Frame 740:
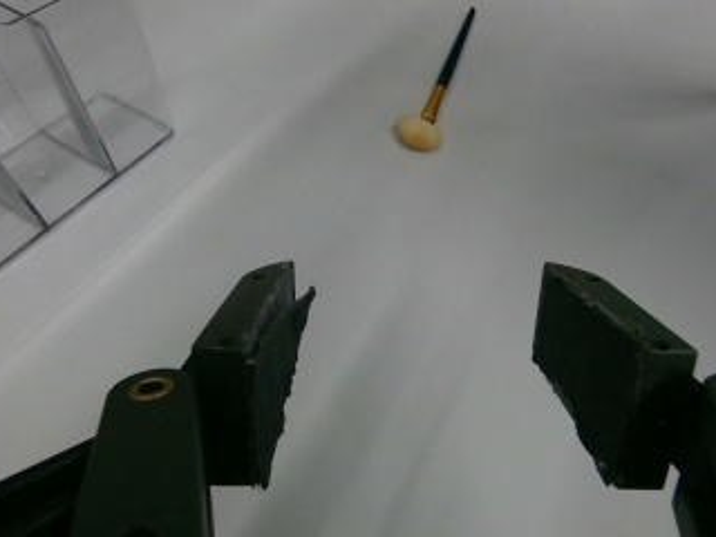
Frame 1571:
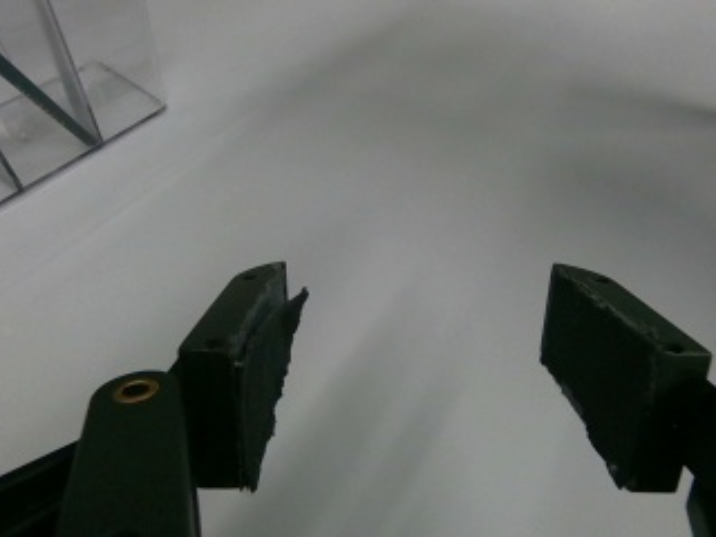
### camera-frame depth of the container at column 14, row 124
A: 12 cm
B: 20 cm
B

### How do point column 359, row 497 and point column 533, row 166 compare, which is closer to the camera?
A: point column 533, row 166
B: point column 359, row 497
B

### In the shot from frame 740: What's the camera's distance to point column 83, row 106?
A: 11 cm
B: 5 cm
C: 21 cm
C

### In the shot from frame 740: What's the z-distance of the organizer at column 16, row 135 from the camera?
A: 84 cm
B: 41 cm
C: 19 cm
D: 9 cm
C

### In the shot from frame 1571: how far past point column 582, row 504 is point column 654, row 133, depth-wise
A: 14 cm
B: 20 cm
A

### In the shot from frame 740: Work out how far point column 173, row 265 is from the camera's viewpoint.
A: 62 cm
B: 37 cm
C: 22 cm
C

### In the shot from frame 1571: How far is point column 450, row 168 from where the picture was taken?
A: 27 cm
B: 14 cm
A

